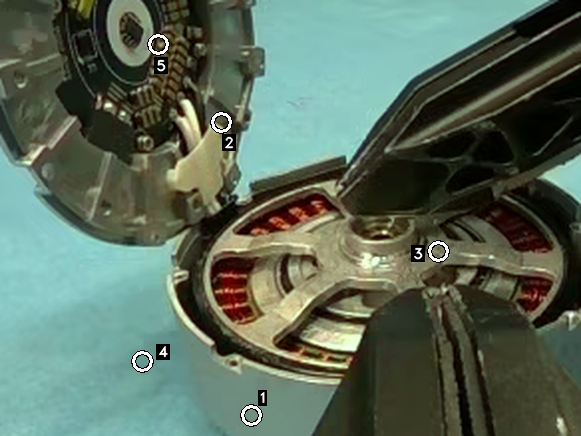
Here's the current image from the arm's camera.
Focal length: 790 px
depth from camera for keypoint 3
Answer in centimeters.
15.8 cm.
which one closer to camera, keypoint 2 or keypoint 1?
Keypoint 1.
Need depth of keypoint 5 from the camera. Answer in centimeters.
17.2 cm.
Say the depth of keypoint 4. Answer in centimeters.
19.3 cm.
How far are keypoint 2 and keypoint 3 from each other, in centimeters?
6.3 cm.
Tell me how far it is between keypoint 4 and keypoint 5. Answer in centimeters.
7.5 cm.
